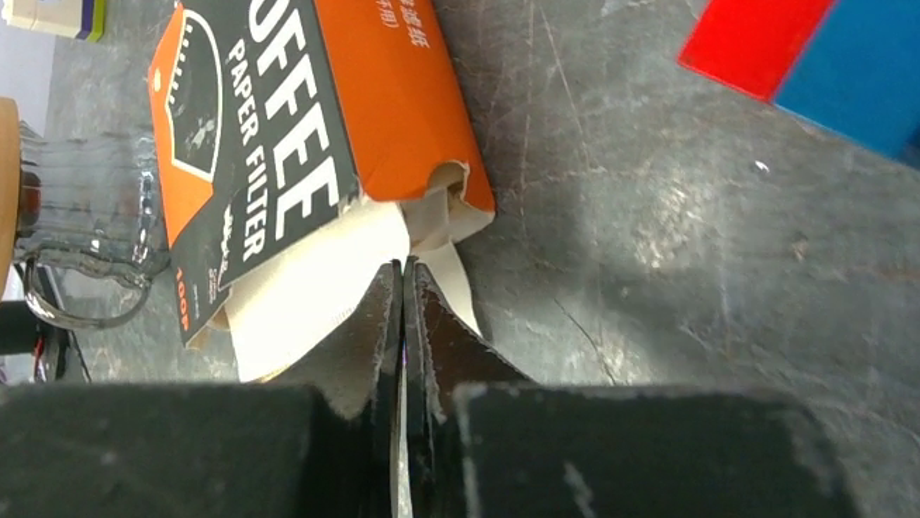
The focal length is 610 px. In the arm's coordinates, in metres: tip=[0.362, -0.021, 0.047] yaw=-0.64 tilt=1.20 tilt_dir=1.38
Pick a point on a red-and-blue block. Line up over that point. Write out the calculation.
Red-and-blue block: at (854, 26)
Spot straight below the gripper: (516, 274)
Offset right in the image ≈ 0.093 m
Offset up in the image ≈ 0.038 m
Image right, in the arm's axes = (cos(yaw), sin(yaw)) = (cos(-0.64), sin(-0.64)) = (0.802, -0.597)
Image up, in the arm's axes = (-sin(yaw), cos(yaw)) = (0.597, 0.802)
Move = offset right · image right + offset up · image up = 0.093 · (0.802, -0.597) + 0.038 · (0.597, 0.802) = (0.097, -0.025) m
Target = tip + move = (0.362, -0.021) + (0.097, -0.025) = (0.459, -0.046) m
Distance to move = √(0.097² + (-0.025)²) = 0.100 m
Lined up before moving (within 0.02 m)? 0.100 ≥ 0.02, so no
